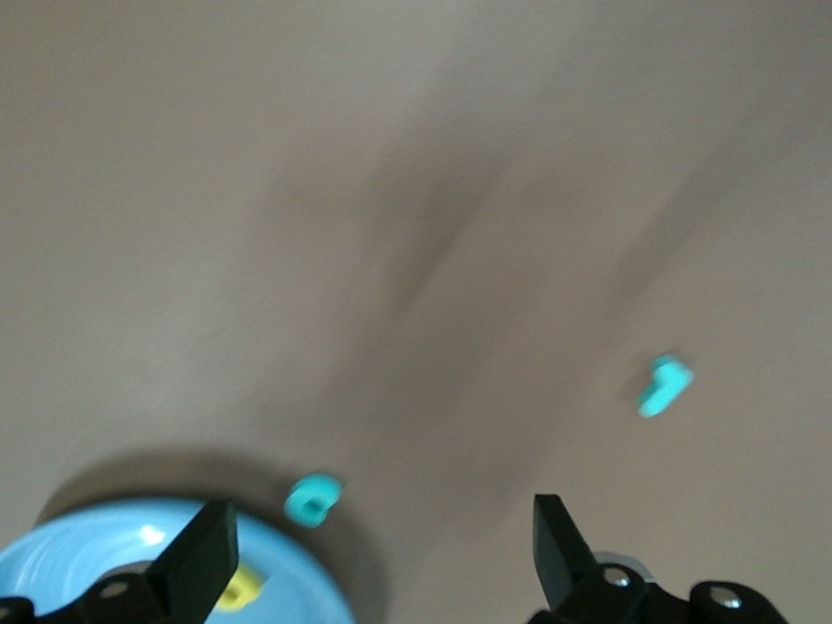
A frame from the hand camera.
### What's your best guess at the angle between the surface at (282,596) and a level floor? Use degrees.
5

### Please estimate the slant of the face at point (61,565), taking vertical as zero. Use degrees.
73

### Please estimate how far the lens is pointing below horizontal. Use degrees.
67

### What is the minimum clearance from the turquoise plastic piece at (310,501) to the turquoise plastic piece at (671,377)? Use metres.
0.150

